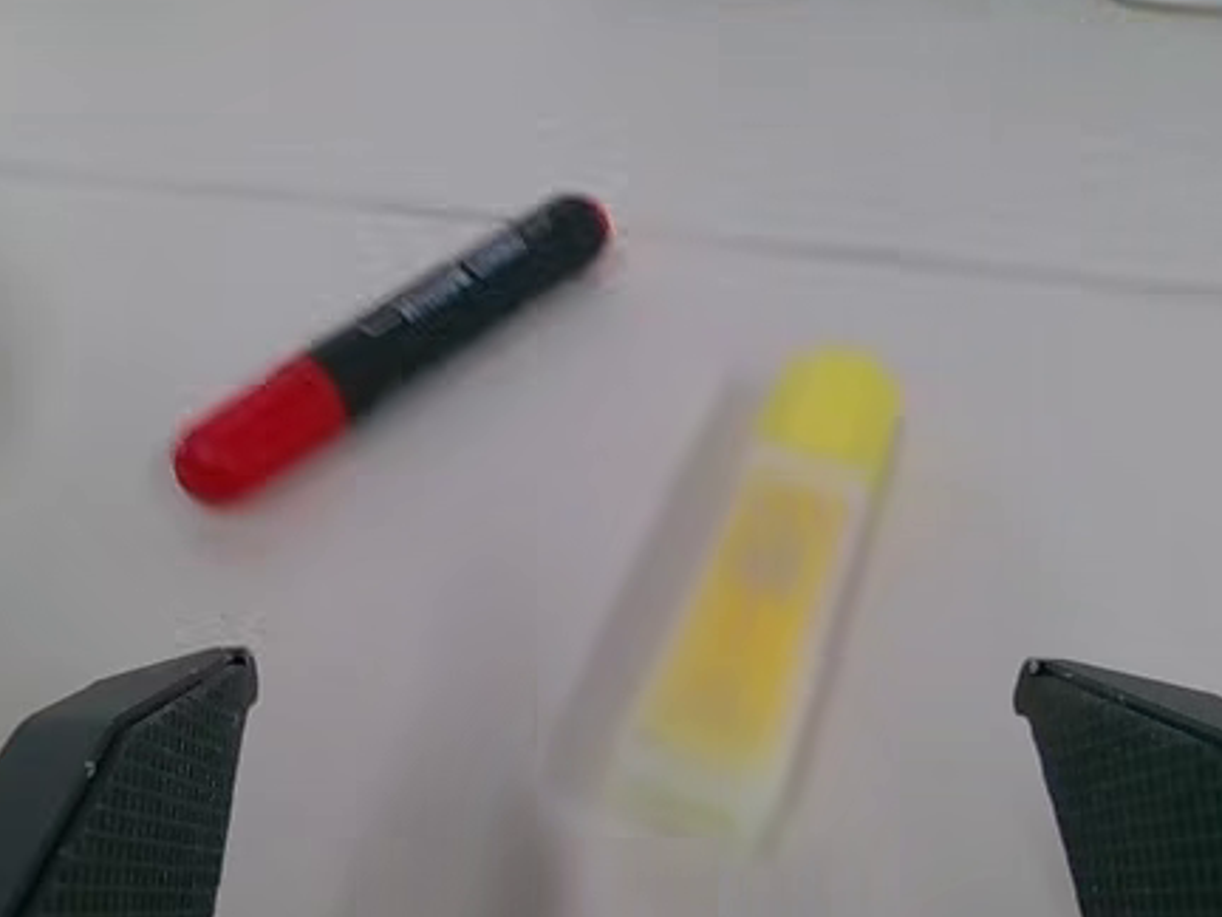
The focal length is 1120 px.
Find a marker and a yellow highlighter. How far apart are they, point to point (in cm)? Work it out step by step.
Marker: pixel (289, 414), depth ≈ 20.4 cm
Yellow highlighter: pixel (722, 703), depth ≈ 16.6 cm
Gap in the image plane ≈ 8.7 cm
Depth gap = 20.4 − 16.6 = 3.8 cm
Distance = √(gap in the image plane² + depth gap²) = √(8.7² + 3.8²) = 9.5 cm
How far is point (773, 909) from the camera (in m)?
0.14
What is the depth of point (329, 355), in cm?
21.3
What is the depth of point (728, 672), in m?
0.17
